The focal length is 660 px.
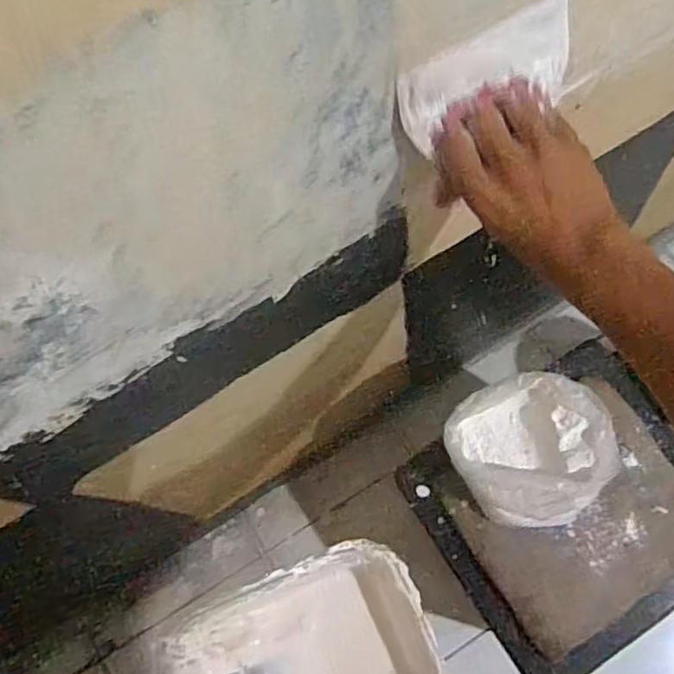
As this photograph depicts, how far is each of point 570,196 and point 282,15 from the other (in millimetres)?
200

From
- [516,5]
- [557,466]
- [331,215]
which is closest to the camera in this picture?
[516,5]

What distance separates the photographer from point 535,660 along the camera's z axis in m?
0.647

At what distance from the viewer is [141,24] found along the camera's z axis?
281 millimetres

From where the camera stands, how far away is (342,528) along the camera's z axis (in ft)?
3.494

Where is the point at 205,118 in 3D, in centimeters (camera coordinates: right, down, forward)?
(-6.1, -10.5, 34.2)

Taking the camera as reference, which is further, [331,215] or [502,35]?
[331,215]

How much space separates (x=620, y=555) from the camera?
64.6 cm

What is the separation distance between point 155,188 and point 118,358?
0.538ft

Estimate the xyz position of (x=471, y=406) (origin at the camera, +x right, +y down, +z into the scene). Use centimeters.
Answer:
(14.1, 7.2, 66.7)

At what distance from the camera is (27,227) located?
0.343m

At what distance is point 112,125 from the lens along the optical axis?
316 millimetres

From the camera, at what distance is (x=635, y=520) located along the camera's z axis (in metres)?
0.653

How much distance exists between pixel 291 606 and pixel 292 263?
0.262 metres

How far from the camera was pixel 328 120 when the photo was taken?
396mm

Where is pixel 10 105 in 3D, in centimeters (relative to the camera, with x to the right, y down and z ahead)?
(-12.4, -8.9, 28.5)

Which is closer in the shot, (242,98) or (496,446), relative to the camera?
(242,98)

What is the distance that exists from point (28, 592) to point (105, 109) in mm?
769

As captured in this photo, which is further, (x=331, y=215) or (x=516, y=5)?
(x=331, y=215)

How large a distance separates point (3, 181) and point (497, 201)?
0.266 meters

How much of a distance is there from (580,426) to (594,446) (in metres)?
0.027

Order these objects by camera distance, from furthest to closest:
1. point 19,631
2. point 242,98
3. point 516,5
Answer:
point 19,631, point 516,5, point 242,98

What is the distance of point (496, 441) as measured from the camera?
692mm
